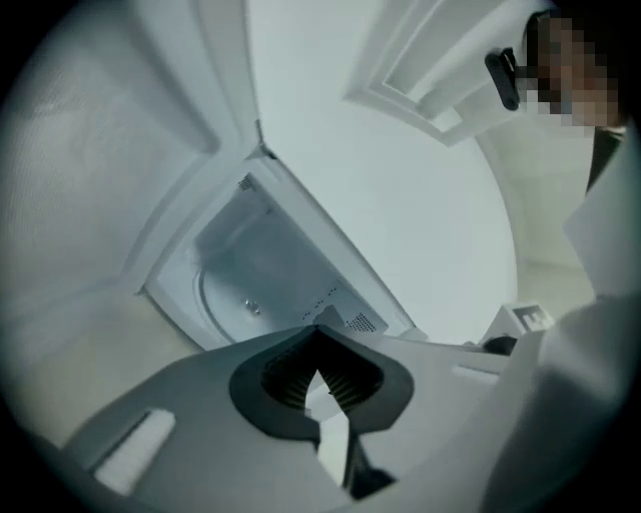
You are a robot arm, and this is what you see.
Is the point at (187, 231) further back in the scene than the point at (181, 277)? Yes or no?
No
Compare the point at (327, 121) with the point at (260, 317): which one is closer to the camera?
point at (260, 317)
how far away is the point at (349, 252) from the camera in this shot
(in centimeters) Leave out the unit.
17.3
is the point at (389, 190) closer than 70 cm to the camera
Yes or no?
Yes
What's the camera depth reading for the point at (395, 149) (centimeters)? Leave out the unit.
53.9
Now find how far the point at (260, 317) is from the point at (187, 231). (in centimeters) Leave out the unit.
22.6
